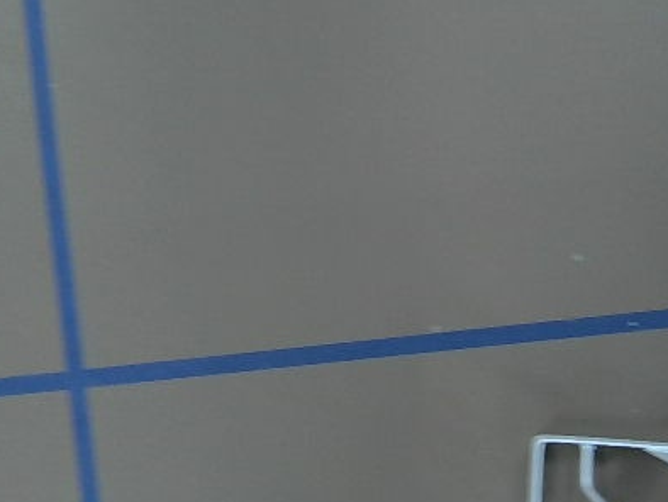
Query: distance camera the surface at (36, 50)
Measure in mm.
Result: 454
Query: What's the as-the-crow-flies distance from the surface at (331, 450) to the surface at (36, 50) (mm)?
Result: 274
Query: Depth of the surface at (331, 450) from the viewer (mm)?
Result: 423
